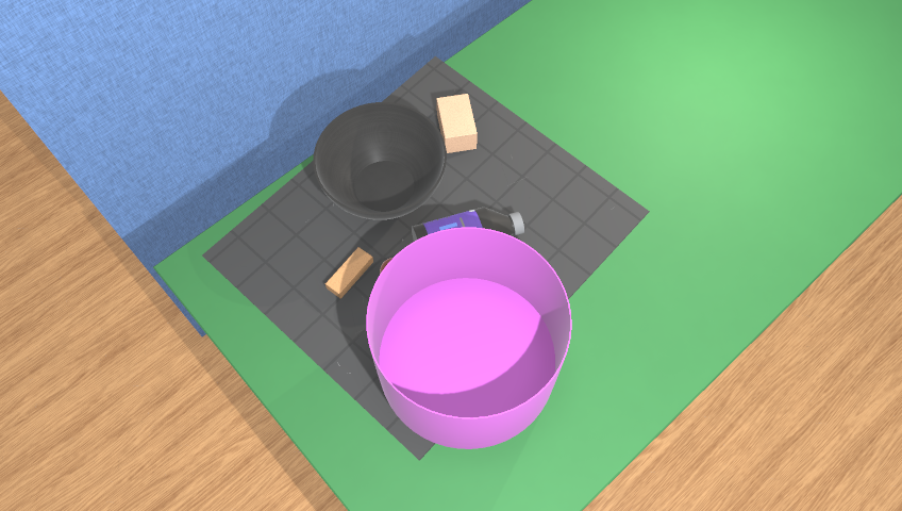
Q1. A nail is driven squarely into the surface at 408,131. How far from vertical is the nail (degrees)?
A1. ~60°

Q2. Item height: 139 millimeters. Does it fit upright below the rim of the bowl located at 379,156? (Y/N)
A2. N

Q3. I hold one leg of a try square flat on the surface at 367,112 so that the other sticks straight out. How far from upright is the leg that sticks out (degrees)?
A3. ~76°

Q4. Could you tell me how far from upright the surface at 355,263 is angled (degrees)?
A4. ~89°

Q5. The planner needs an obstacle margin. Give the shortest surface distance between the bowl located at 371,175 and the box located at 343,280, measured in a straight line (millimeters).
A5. ~41 millimeters

